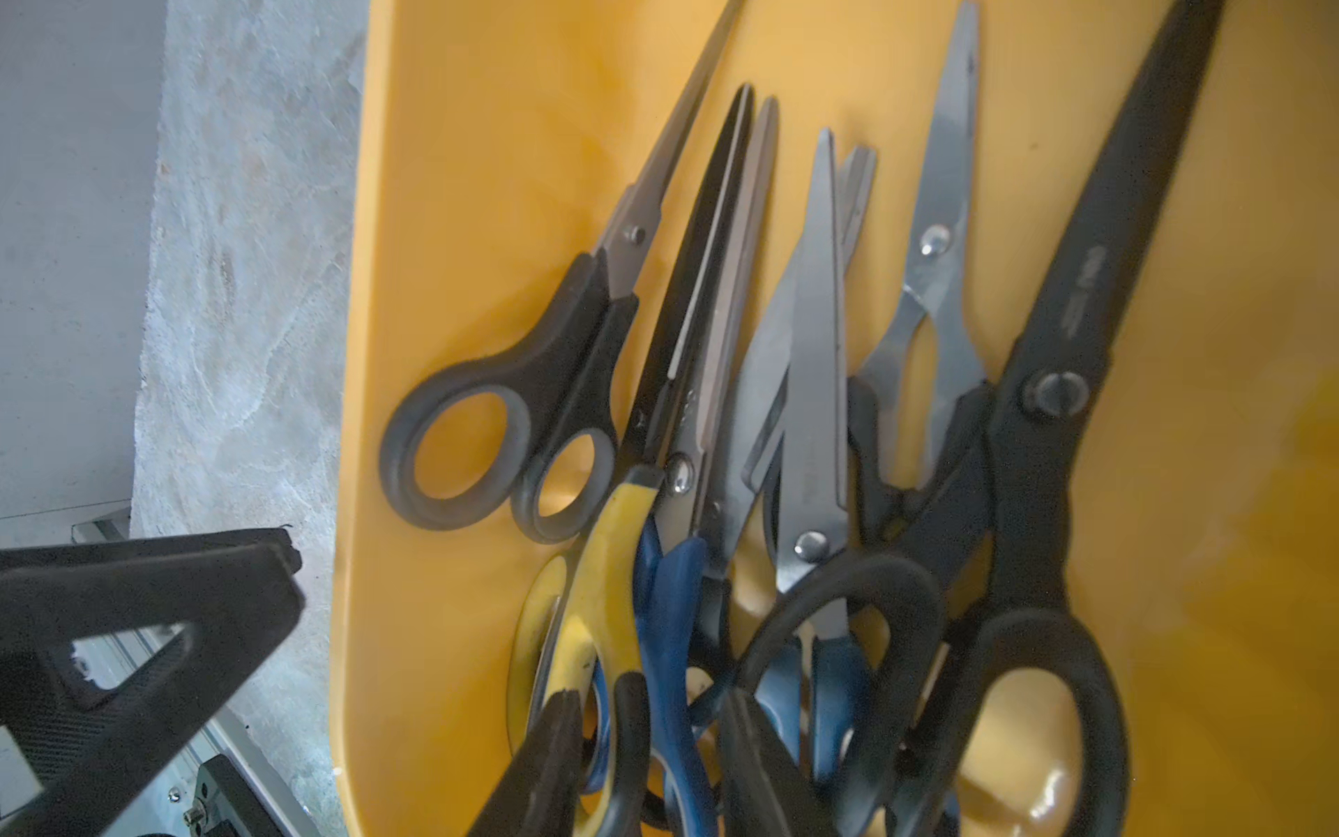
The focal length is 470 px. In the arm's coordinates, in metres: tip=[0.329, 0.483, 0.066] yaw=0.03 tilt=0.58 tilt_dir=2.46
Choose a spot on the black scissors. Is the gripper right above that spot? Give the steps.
Black scissors: at (997, 489)
Going straight down, the gripper lands at: (708, 633)
Error right in the picture ≈ 0.058 m
Error up in the picture ≈ 0.042 m
Picture right, in the arm's axes = (cos(yaw), sin(yaw)) = (cos(0.03), sin(0.03)) = (1.000, 0.030)
Picture up, in the arm's axes = (-sin(yaw), cos(yaw)) = (-0.030, 1.000)
Move = error right × picture right + error up × picture up = 0.058 × (1.000, 0.030) + 0.042 × (-0.030, 1.000) = (0.057, 0.044) m
Goal = tip + move = (0.329, 0.483) + (0.057, 0.044) = (0.386, 0.527) m
Distance to move = √(0.057² + 0.044²) = 0.072 m
Lined up (within 0.02 m)? 0.072 ≥ 0.02, so no
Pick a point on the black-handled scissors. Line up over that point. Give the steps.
Black-handled scissors: at (551, 376)
Going straight down, the gripper lands at: (708, 633)
Error right in the picture ≈ -0.031 m
Error up in the picture ≈ 0.061 m
Picture right, in the arm's axes = (cos(yaw), sin(yaw)) = (cos(0.03), sin(0.03)) = (1.000, 0.030)
Picture up, in the arm's axes = (-sin(yaw), cos(yaw)) = (-0.030, 1.000)
Move = error right × picture right + error up × picture up = -0.031 × (1.000, 0.030) + 0.061 × (-0.030, 1.000) = (-0.033, 0.060) m
Goal = tip + move = (0.329, 0.483) + (-0.033, 0.060) = (0.296, 0.543) m
Distance to move = √((-0.033)² + 0.060²) = 0.068 m
Lined up before moving (within 0.02 m)? 0.068 ≥ 0.02, so no
